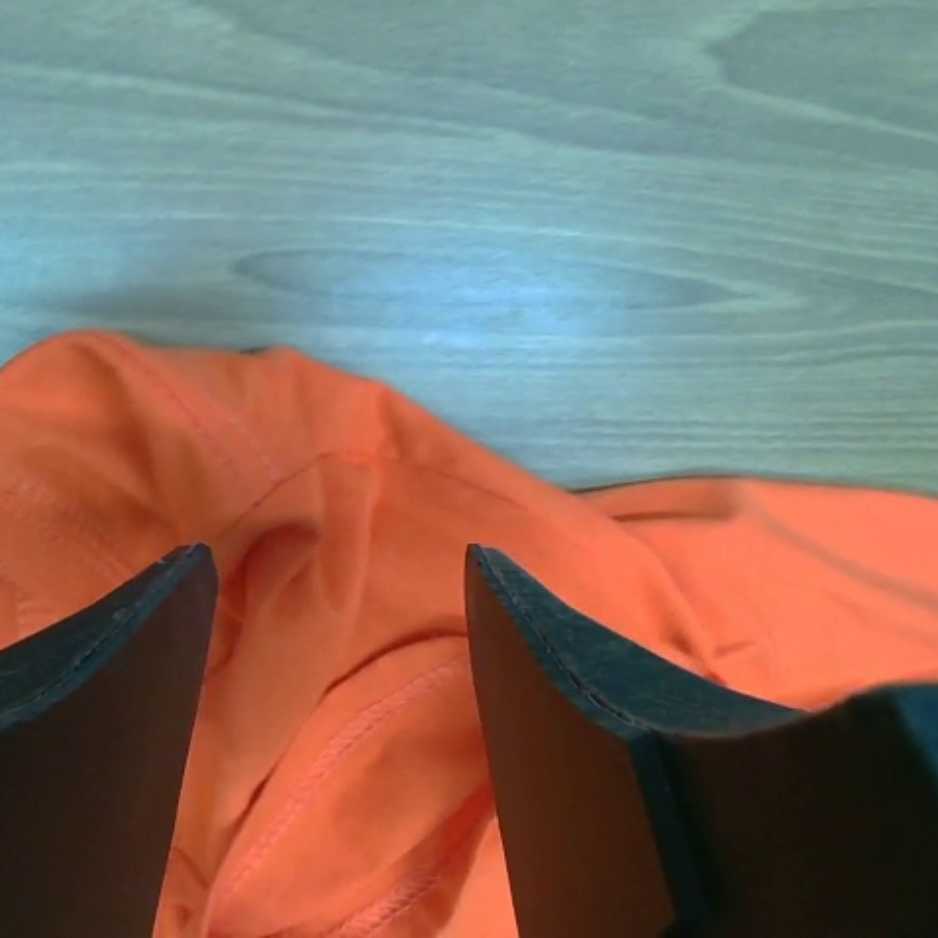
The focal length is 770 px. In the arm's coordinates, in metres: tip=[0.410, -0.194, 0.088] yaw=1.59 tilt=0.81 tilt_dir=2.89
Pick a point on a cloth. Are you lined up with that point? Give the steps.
Cloth: at (338, 809)
Where the gripper would land if lowered straight down: (303, 528)
Gap right in the picture ~ 0.009 m
Gap up in the picture ~ -0.077 m
Picture right, in the arm's axes = (cos(yaw), sin(yaw)) = (cos(1.59), sin(1.59)) = (-0.019, 1.000)
Picture up, in the arm's axes = (-sin(yaw), cos(yaw)) = (-1.000, -0.019)
Move = gap right * picture right + gap up * picture up = 0.009 * (-0.019, 1.000) + (-0.077) * (-1.000, -0.019) = (0.077, 0.010) m
Goal = tip + move = (0.410, -0.194) + (0.077, 0.010) = (0.487, -0.184) m
Distance to move = sqrt(0.077**2 + 0.010**2) = 0.078 m
Lined up (within 0.02 m)? 0.078 >= 0.02, so no
